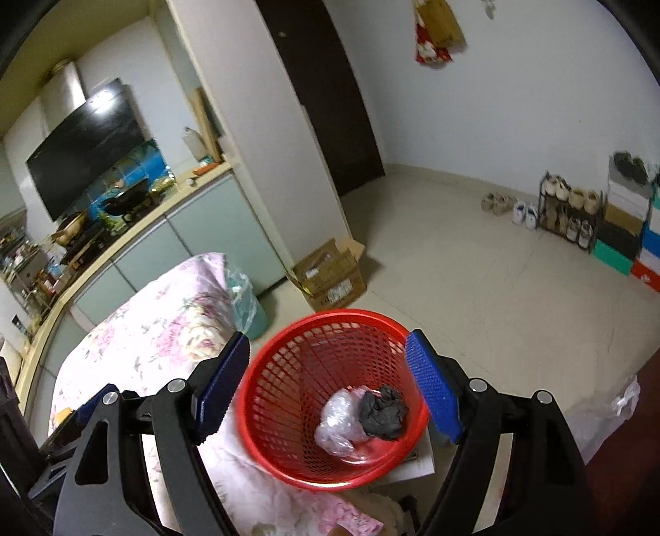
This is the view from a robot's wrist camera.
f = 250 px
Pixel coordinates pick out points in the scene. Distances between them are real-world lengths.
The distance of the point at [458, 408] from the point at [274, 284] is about 1469 millimetres.
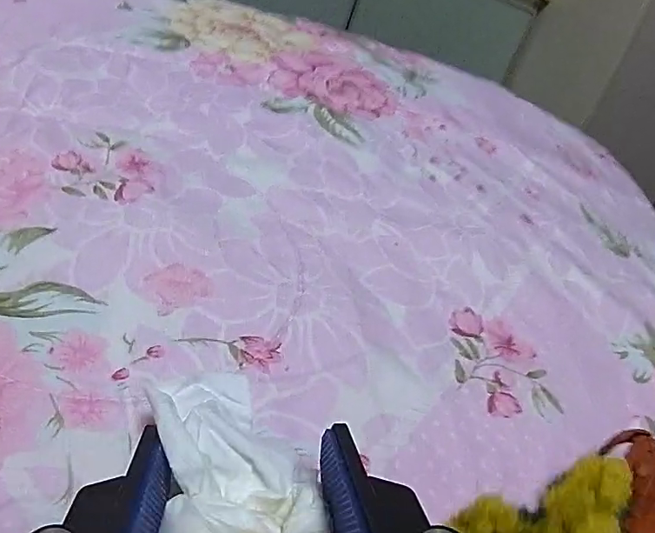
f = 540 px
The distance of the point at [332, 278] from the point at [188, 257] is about 51 millimetres.
